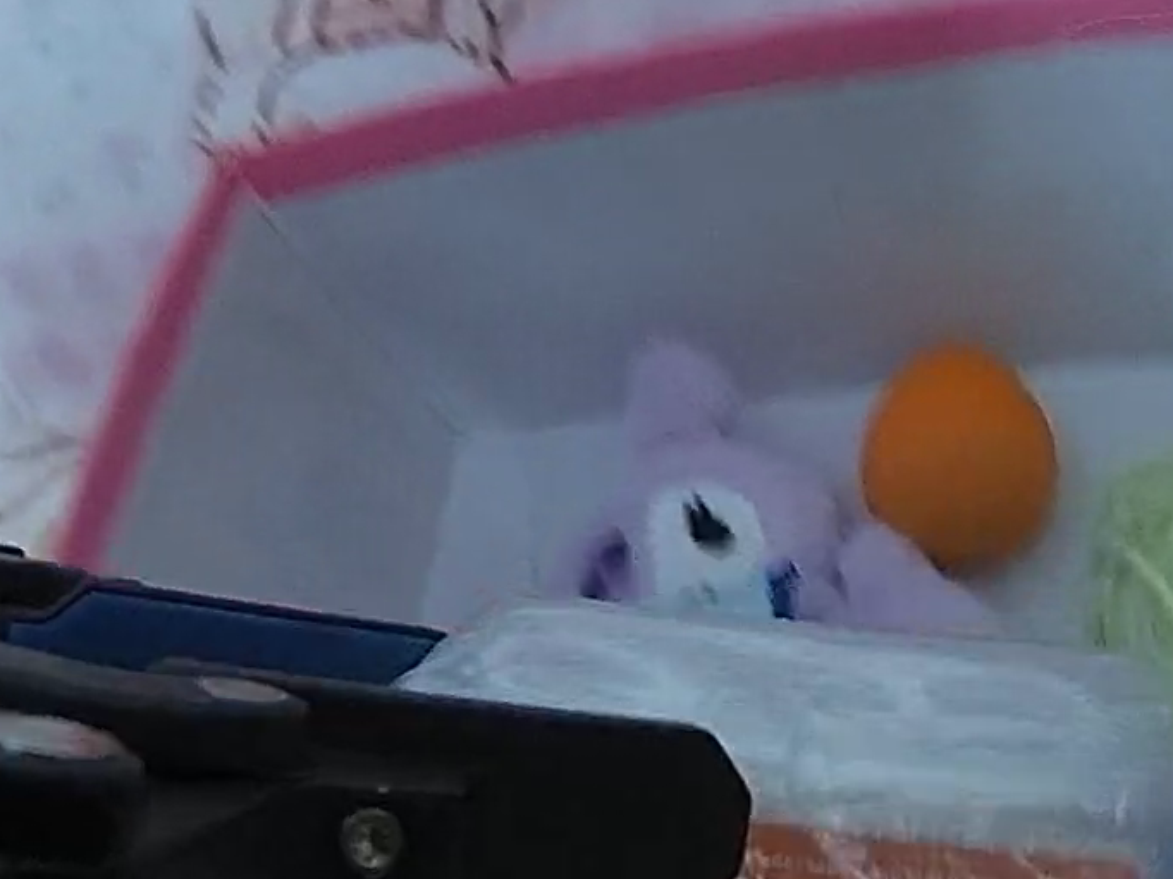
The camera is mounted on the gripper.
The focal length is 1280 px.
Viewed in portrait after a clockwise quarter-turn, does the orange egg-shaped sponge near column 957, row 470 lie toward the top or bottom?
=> bottom
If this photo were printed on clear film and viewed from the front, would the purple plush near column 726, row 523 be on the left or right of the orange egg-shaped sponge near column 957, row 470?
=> left
